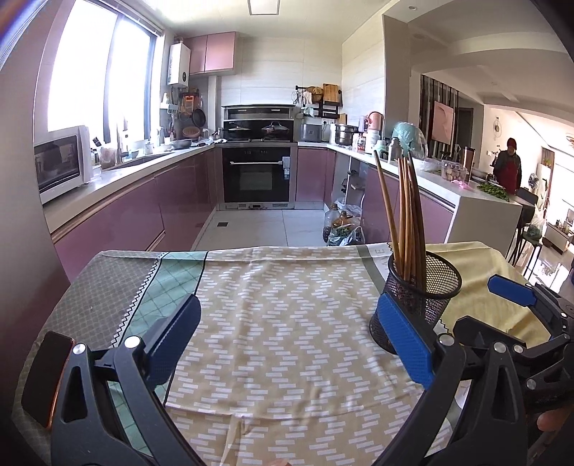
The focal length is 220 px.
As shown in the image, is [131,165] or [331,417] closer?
[331,417]

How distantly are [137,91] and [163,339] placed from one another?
98.29 inches

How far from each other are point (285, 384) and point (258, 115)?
2884mm

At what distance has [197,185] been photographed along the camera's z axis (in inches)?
70.21

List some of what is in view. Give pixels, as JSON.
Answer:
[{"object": "dark phone", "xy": [47, 376]}]

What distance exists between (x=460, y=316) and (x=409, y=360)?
291 millimetres

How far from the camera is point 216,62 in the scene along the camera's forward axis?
198.6 centimetres

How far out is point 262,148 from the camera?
90.04 inches

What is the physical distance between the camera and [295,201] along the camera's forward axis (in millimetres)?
2611

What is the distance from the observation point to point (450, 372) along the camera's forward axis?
0.045m

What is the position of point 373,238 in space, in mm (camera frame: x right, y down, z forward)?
(554, 40, 1369)

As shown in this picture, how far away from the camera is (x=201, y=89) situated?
7.549 ft

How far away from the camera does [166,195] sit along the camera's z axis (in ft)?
3.770

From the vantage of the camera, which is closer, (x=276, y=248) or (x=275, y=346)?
(x=275, y=346)

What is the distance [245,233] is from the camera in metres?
2.065

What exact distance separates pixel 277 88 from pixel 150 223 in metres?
2.418

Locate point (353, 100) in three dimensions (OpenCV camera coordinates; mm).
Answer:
(771, -1553, 2185)

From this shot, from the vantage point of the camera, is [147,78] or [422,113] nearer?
[147,78]
